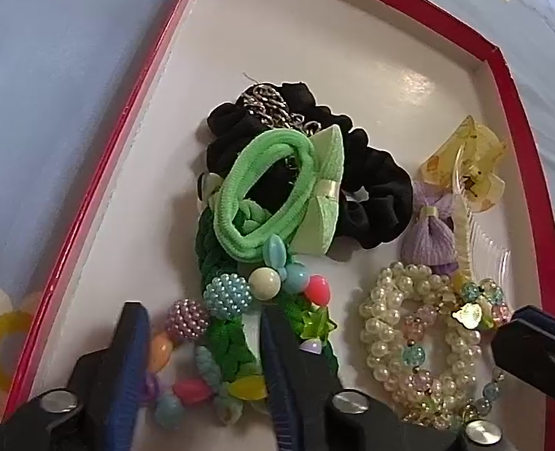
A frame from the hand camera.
In this image, the depth of the spot at (390,49) is roughly 25.7 centimeters.
A string stretched from the spot at (327,266) to the spot at (491,239) would measure 10.9 centimeters.
distance from the spot at (497,161) to the spot at (390,49) is roughly 10.6 centimeters
